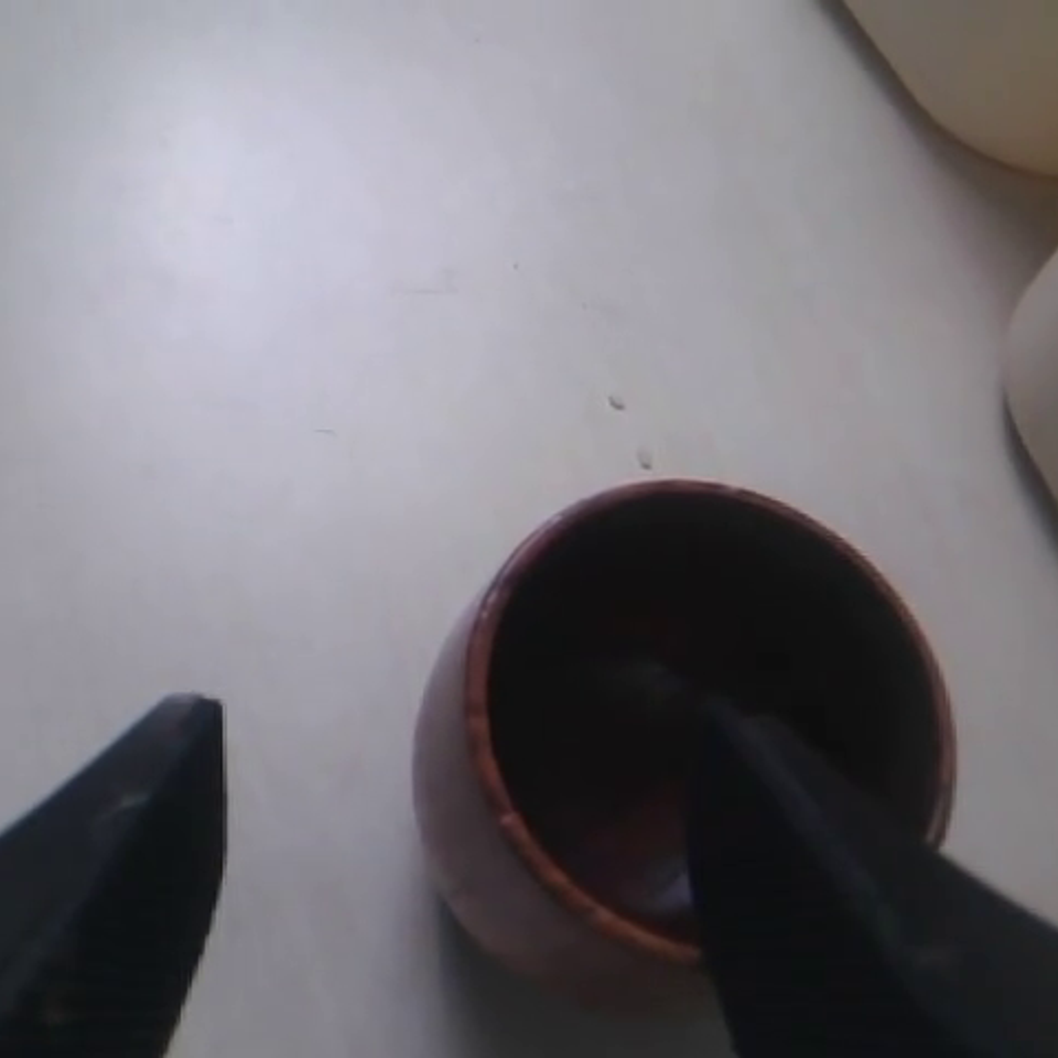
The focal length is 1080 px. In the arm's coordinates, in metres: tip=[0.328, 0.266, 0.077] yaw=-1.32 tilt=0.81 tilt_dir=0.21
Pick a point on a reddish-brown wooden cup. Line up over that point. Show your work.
Reddish-brown wooden cup: at (530, 873)
Where the gripper would land: (451, 811)
Gap right in the picture ~ 0.010 m
Gap up in the picture ~ -0.009 m
Picture right, in the arm's axes = (cos(yaw), sin(yaw)) = (cos(-1.32), sin(-1.32)) = (0.248, -0.969)
Picture up, in the arm's axes = (-sin(yaw), cos(yaw)) = (0.969, 0.248)
Move = gap right * picture right + gap up * picture up = 0.010 * (0.248, -0.969) + (-0.009) * (0.969, 0.248) = (-0.006, -0.012) m
Goal = tip + move = (0.328, 0.266) + (-0.006, -0.012) = (0.322, 0.254) m
Length of the move = sqrt((-0.006)**2 + (-0.012)**2) = 0.013 m
Lined up before moving (within 0.02 m)? 0.013 < 0.02, so yes
